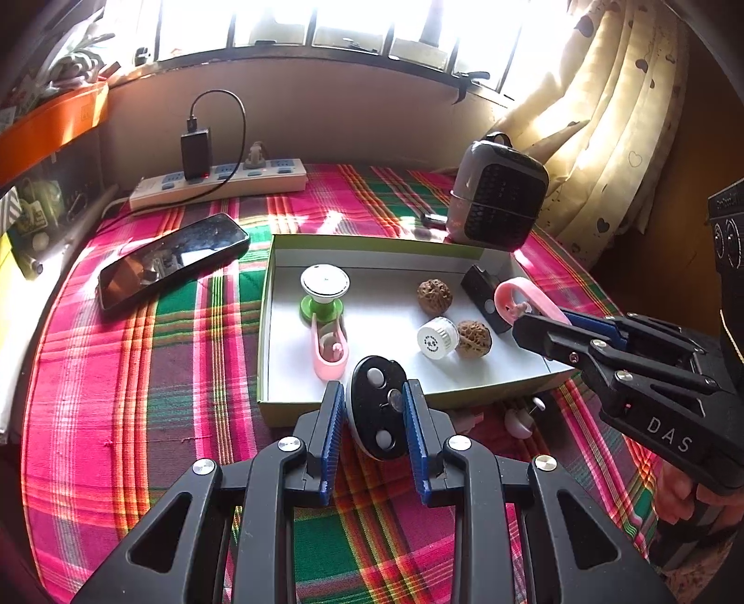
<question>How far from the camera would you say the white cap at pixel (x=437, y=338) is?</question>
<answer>Close to 195 millimeters.</answer>
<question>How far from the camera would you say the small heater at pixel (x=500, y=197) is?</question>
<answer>Close to 279 millimeters.</answer>
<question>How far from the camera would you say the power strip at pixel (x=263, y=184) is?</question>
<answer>Close to 330 millimeters.</answer>
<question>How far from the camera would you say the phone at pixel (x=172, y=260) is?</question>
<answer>Close to 213 millimeters.</answer>
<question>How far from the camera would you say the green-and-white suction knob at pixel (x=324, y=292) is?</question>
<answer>Close to 188 millimeters.</answer>
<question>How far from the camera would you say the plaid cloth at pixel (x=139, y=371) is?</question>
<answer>Close to 152 millimeters.</answer>
